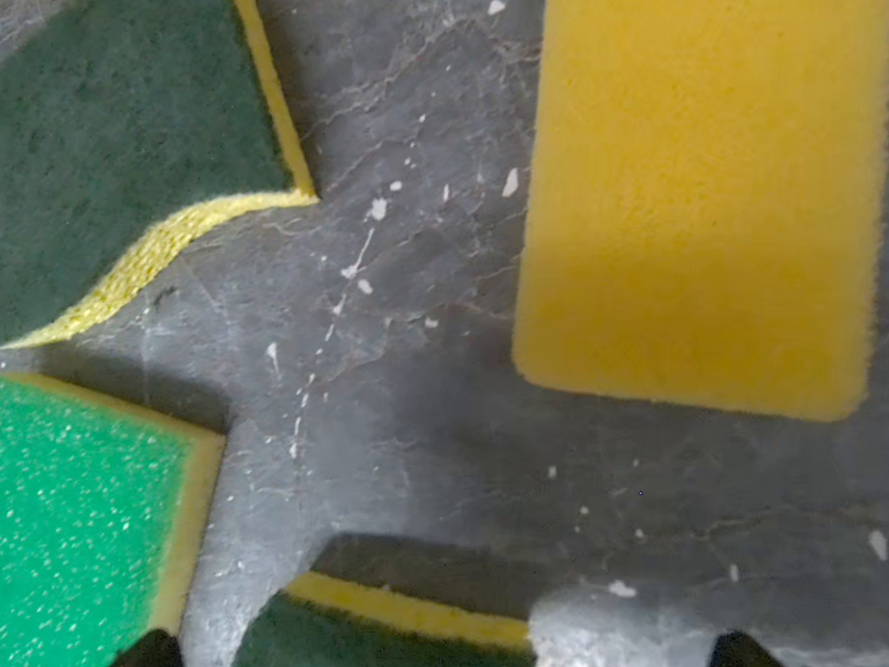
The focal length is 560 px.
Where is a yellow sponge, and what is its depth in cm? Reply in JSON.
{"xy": [706, 136], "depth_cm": 11.7}
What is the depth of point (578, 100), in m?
0.122
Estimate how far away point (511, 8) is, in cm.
15.1
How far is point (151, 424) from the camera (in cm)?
15.0
